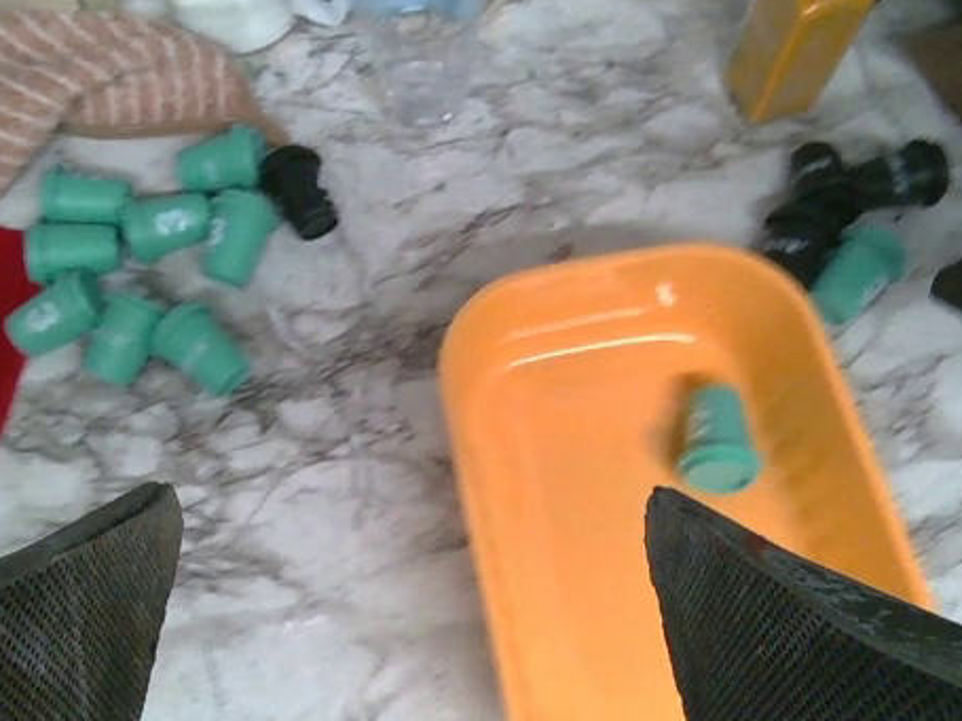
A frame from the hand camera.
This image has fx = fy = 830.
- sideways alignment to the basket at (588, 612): right 82mm
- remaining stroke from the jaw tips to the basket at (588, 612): 82mm
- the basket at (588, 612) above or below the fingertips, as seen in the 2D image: below
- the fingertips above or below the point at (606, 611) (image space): above
